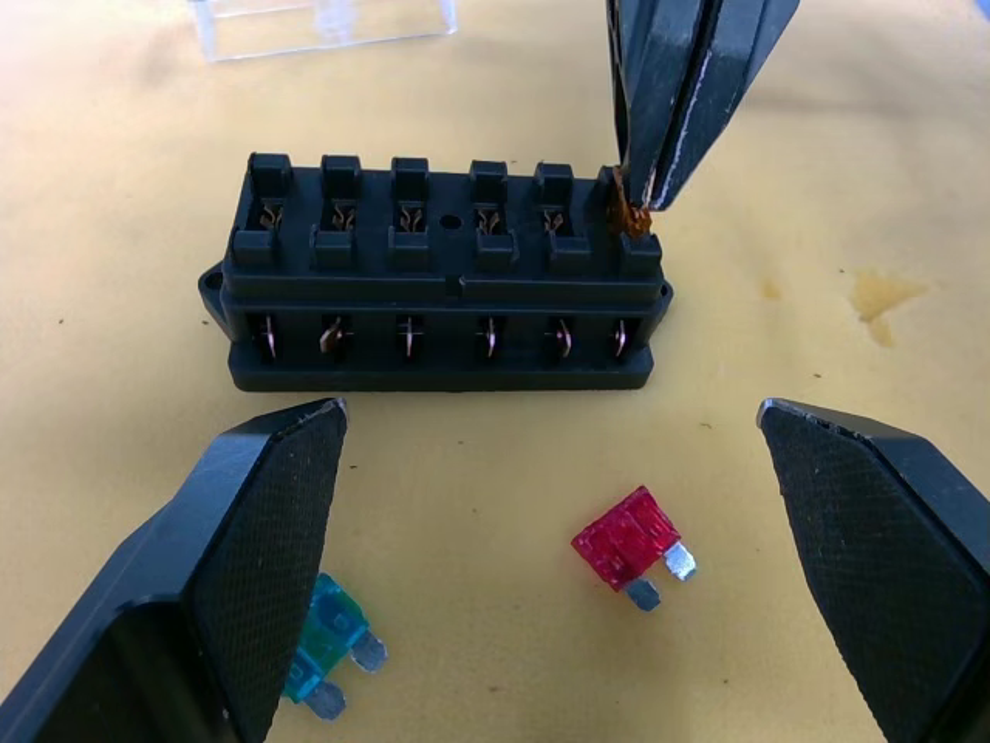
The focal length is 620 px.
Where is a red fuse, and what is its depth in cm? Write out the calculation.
Location: (634, 534)
Endpoints: (604, 579), (673, 527)
Apparent span = √((673 - 604)² + (579 - 527)²) = 86 px
Physical span ≈ 1.7 cm
Distance from the camera = focal length · physical span / apparent span = 620 · 1.7 / 86 = 12.3 cm
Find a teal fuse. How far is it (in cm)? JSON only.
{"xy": [334, 630], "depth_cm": 10.9}
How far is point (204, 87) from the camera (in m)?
0.21
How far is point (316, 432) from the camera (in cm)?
8.9
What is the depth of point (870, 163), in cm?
19.8
